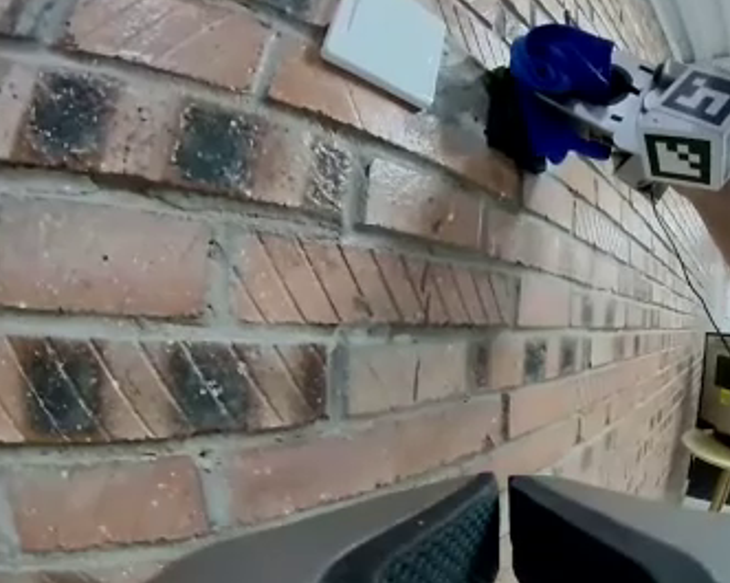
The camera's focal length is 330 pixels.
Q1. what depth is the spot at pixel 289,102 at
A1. Approx. 7.7 inches

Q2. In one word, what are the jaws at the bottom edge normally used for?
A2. Gripping

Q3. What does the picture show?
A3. A brick wall fills most of the view, with a white panel, a blue item, a block bearing black-and-white markers, and dark gripper jaws at the bottom edge.

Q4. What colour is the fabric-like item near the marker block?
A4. It is blue.

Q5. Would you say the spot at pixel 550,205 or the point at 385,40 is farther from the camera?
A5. The spot at pixel 550,205

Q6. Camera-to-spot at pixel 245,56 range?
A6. Approx. 7.1 inches

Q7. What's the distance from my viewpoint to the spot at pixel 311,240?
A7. Approx. 8.2 inches

